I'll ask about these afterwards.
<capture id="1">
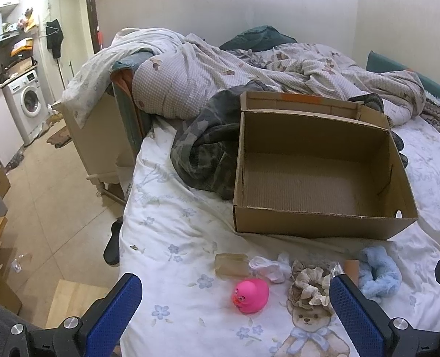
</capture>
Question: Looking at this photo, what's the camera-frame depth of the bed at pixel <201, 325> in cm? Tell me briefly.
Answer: 23.2 cm, roughly.

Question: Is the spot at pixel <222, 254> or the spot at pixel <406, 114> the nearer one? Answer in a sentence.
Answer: Pretty sure it's the spot at pixel <222, 254>.

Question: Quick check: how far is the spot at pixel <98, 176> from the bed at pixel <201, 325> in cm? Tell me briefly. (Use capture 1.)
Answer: Estimated: 103.6 cm.

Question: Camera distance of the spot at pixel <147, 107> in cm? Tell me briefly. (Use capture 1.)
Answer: Approximately 59.3 cm.

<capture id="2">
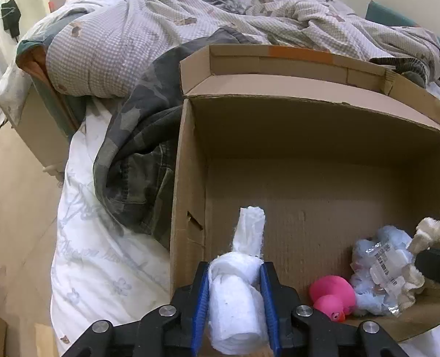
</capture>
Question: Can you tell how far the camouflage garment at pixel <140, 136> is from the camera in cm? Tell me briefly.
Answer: Estimated at 25.0 cm.

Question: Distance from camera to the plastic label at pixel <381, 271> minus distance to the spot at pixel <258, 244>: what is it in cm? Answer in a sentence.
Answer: Depth difference is 3.4 cm.

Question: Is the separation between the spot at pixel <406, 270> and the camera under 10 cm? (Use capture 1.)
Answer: No.

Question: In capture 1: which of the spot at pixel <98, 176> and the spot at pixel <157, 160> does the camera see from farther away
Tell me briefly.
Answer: The spot at pixel <98, 176>, I'd say.

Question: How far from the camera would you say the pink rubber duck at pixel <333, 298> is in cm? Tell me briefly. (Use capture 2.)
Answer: Depth: 15.5 cm.

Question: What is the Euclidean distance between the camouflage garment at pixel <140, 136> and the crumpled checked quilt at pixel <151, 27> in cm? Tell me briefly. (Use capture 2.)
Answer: Somewhere around 30.1 cm.

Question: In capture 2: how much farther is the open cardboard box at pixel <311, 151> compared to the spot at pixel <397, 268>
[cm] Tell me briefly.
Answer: Around 8.5 cm, I think.

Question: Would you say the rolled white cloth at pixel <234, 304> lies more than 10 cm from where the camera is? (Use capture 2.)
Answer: No.

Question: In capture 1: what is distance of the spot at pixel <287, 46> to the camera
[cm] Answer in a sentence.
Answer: Its depth is about 136.2 cm.

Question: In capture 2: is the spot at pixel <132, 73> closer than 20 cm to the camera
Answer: No.

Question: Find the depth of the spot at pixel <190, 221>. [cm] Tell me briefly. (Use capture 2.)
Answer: Somewhere near 16.8 cm.

